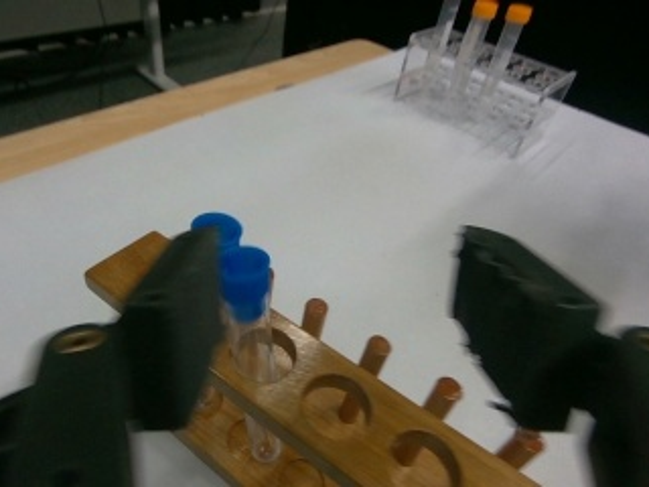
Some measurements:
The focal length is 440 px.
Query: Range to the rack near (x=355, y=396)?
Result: Approximately 15.1 centimetres.
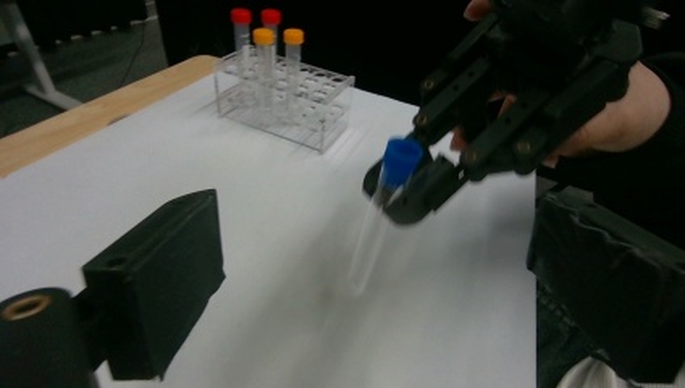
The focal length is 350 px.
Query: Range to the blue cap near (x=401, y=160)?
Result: Approximately 15.5 centimetres.
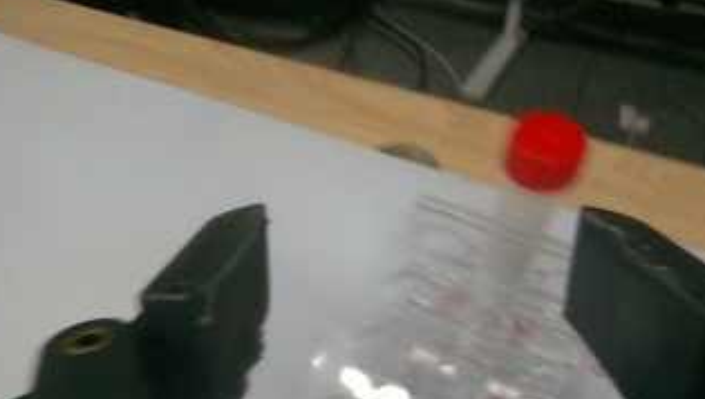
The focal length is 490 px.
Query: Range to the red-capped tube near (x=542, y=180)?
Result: Approximately 12.2 centimetres.
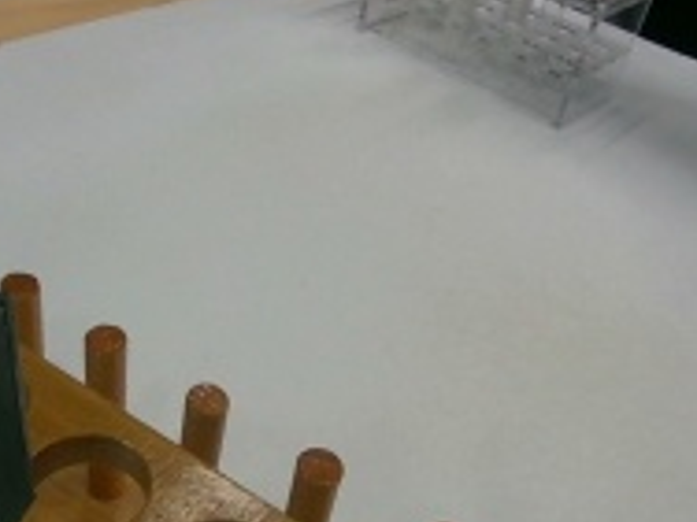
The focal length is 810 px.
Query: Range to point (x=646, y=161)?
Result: Approximately 46.8 centimetres.
